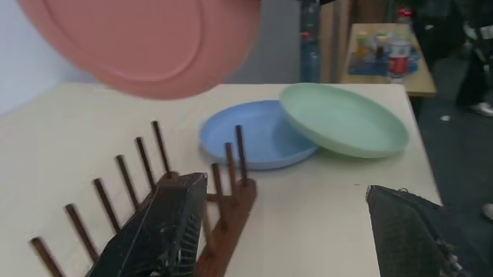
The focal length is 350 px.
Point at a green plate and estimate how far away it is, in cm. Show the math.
Position in the image: (340, 120)
Endpoints: (280, 100), (407, 143)
Size in the image = sqrt((407 - 280)^2 + (143 - 100)^2) = 134 px
Physical size: about 18.3 cm
Distance from the camera = focal length * physical size / size in the image = 350 * 18.3 / 134 = 47.8 cm
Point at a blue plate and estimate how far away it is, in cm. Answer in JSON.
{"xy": [274, 145], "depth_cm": 48.0}
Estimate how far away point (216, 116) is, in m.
0.534
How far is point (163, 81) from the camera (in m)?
0.261
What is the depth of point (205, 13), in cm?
22.8
